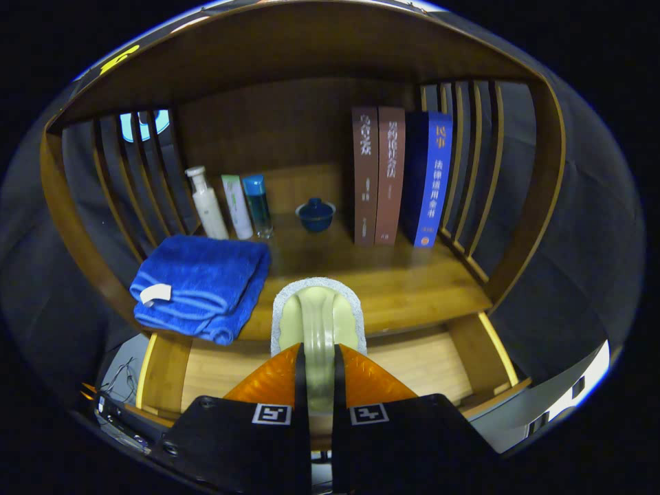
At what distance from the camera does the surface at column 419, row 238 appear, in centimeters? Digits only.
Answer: 37.3
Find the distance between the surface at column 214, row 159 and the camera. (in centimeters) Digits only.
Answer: 40.4
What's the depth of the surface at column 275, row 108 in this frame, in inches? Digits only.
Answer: 13.8
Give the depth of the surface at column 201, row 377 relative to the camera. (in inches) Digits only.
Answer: 10.8
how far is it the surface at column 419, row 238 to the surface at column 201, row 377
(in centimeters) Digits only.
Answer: 47.1
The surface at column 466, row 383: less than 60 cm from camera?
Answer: Yes.
